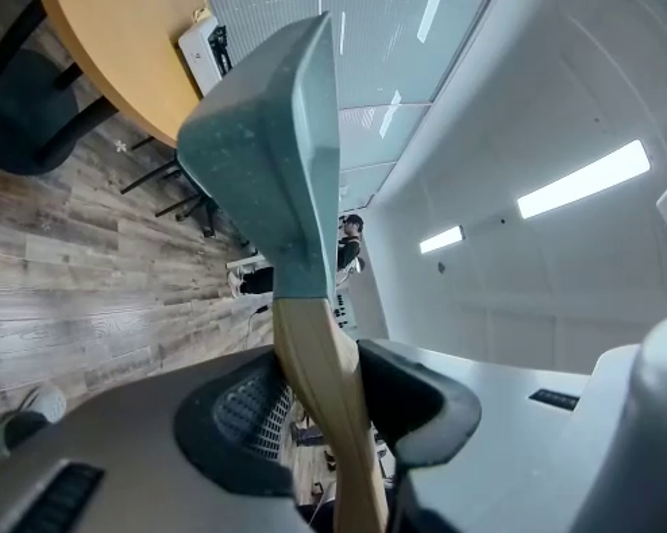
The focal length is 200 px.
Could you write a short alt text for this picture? A gripper holds a spatula-like tool in a room with bright ceiling lights, seen sideways.
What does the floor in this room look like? Greyish-brown wood-look planks
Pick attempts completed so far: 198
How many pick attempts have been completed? 198 pick attempts
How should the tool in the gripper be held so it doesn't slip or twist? Grip it firmly around its wooden part and keep the wide head clear of nearby objects.
What distance separates the handle at (x=324, y=373) from the camera, in m? 0.08
